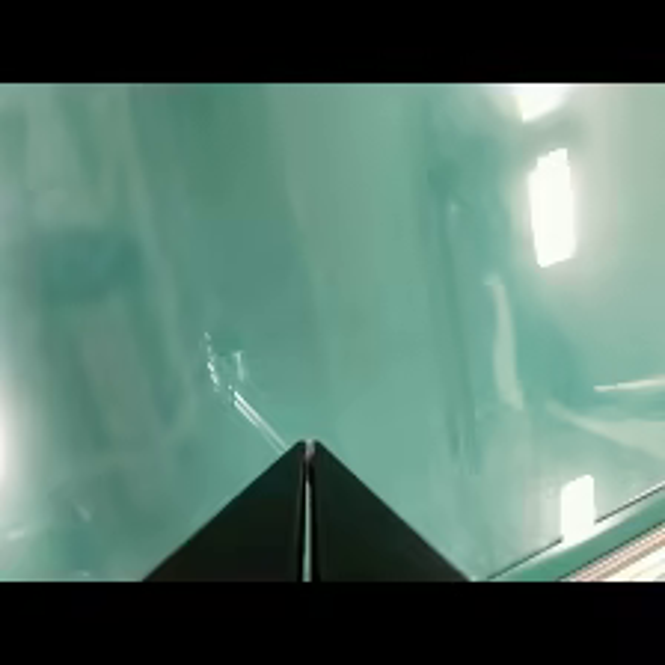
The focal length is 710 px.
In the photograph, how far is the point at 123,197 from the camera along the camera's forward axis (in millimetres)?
301

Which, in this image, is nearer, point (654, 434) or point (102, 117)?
point (102, 117)

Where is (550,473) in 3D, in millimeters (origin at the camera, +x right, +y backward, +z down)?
(148, -437, 80)

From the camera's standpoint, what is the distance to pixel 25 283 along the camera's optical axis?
0.295m

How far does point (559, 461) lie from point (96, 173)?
0.315 meters

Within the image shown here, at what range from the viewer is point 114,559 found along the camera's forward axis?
1.126ft

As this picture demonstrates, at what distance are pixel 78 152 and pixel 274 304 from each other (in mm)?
109

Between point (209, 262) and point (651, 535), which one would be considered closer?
point (209, 262)

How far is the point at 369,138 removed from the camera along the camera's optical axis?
335 mm

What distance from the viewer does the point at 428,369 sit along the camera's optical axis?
0.383 m

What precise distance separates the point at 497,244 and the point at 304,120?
12.6 cm

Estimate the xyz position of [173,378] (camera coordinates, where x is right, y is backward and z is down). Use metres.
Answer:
(-0.063, -0.330, 0.016)

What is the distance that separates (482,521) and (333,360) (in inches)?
5.86

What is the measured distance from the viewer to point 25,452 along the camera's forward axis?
314 millimetres

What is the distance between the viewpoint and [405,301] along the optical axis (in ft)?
1.201

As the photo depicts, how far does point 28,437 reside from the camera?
1.026ft

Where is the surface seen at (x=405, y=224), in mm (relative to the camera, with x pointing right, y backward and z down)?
(47, -354, -60)

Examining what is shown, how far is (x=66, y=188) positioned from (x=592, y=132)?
0.271 meters

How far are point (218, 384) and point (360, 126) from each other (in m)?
0.139

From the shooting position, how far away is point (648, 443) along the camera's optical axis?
46.3cm
